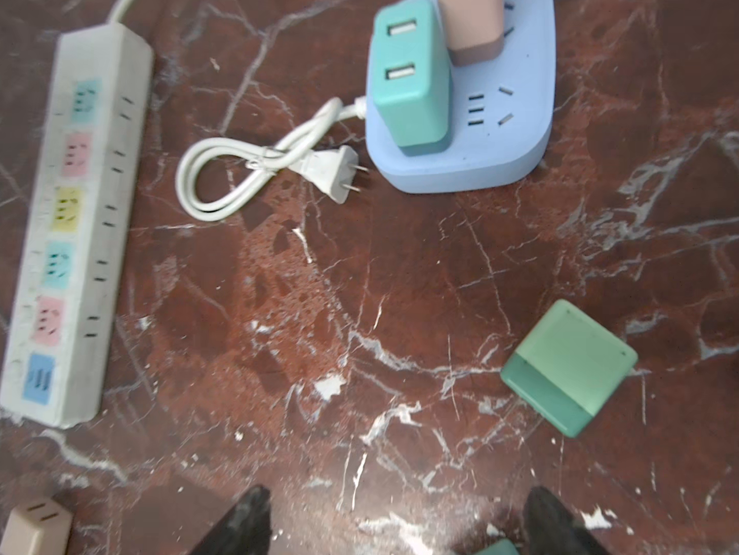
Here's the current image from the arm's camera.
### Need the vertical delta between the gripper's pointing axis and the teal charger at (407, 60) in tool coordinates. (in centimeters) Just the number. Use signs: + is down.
-10.6

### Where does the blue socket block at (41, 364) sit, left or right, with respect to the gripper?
left

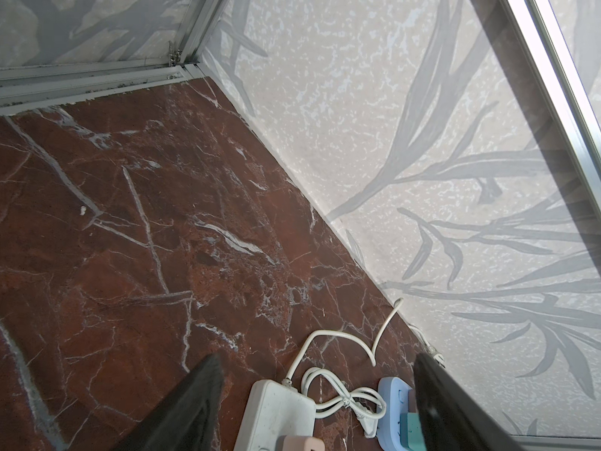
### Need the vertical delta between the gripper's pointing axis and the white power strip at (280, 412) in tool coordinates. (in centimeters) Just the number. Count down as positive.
+19.7

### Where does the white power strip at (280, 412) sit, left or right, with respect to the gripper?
left

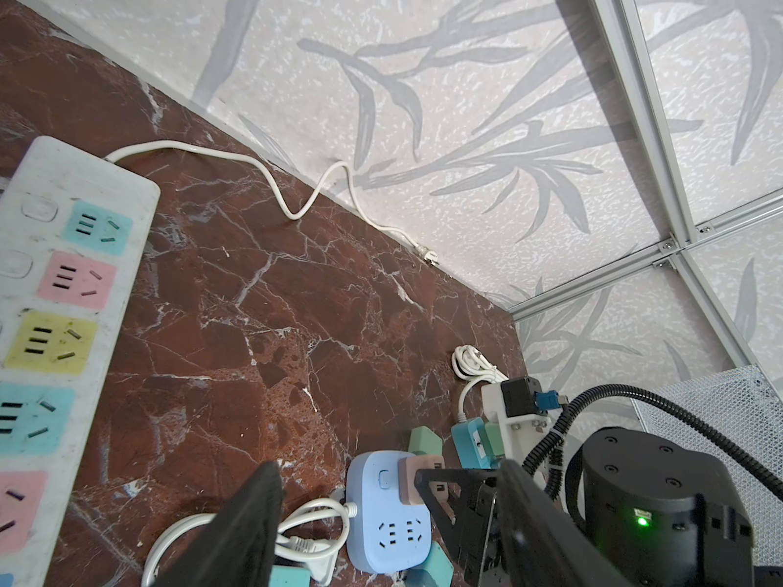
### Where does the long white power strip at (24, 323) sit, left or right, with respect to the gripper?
left

